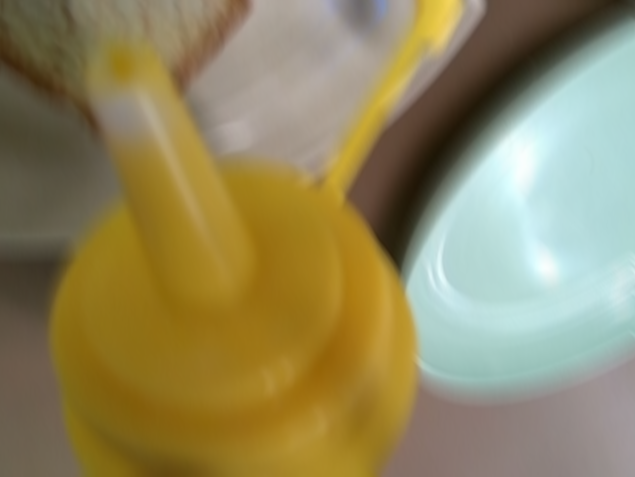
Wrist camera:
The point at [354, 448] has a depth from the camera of 0.096 m.
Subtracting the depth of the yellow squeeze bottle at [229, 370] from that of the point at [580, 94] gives 0.107 m.
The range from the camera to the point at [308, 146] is 0.157 m.
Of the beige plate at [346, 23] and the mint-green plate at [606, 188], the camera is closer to the beige plate.
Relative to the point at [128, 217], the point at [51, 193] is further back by 0.039 m.
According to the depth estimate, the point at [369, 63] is 0.152 m from the camera.
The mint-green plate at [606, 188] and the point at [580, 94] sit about 0.062 m from each other.
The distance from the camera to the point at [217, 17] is 0.130 m.
